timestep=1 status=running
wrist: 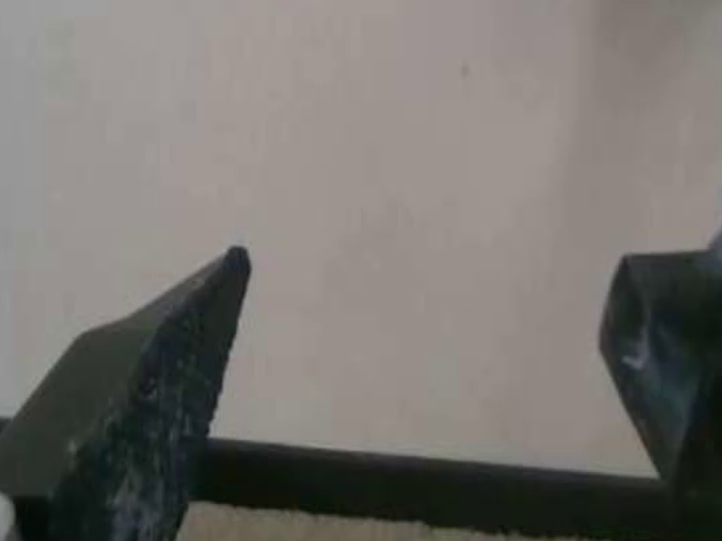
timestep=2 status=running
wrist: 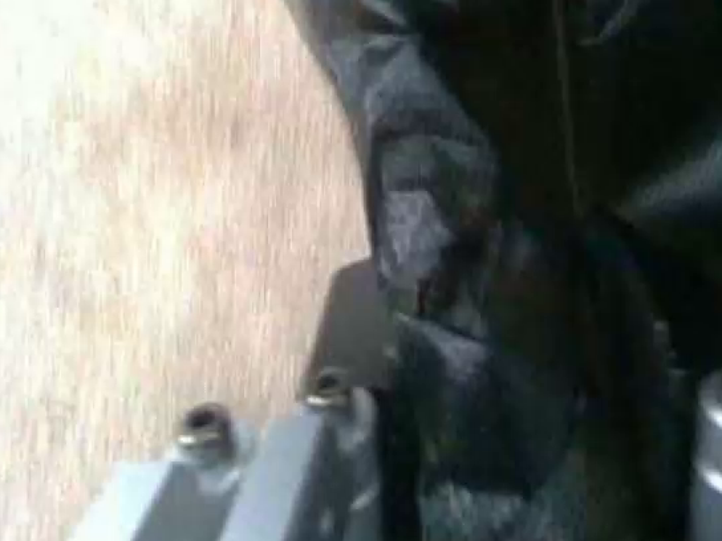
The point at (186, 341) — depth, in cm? 35
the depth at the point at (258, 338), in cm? 35
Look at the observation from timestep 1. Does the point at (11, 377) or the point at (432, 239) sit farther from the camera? point at (11, 377)
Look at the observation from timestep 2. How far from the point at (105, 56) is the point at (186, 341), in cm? 14
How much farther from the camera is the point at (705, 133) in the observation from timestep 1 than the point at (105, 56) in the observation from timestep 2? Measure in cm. 10
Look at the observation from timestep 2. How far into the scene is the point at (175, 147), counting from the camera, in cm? 37
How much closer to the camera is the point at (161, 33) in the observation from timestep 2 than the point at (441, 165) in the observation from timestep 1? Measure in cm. 14
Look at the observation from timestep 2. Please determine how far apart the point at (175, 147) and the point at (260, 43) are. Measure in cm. 7
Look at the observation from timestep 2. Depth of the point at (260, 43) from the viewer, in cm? 39
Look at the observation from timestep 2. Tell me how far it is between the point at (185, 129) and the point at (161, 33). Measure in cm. 5
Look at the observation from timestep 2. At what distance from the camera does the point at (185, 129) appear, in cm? 38
